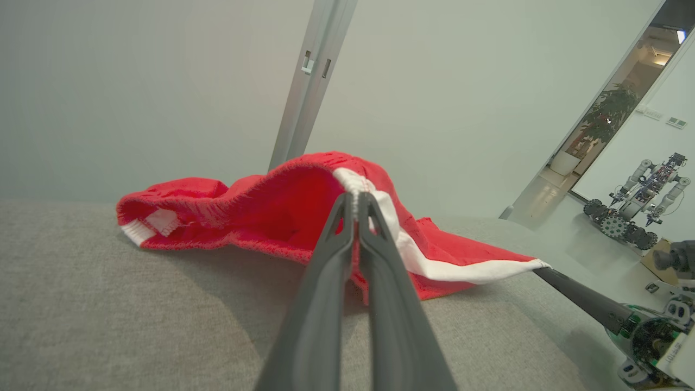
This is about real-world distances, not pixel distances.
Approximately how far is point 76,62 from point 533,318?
0.569 m

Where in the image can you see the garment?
(255,212)

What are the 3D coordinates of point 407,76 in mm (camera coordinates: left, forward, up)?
(-122, 537, 226)

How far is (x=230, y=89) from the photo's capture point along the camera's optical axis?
39.3 centimetres

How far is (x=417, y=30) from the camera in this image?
487mm

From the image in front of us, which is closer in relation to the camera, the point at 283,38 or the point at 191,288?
the point at 191,288

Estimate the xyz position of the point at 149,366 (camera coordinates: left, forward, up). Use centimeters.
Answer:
(9.1, 11.6, -8.2)

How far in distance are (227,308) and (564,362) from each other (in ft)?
0.930

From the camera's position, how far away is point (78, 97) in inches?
12.01

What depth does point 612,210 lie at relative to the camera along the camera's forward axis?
2.297 meters

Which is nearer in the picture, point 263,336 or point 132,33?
point 263,336

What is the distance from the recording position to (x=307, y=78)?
45.1 cm

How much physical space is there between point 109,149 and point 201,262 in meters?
0.310

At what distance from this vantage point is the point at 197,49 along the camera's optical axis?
340 mm

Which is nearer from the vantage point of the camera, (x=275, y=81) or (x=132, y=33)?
(x=132, y=33)

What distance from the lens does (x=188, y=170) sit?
0.434m

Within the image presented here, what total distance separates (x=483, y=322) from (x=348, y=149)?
1.391 ft

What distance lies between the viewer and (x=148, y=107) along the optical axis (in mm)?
352
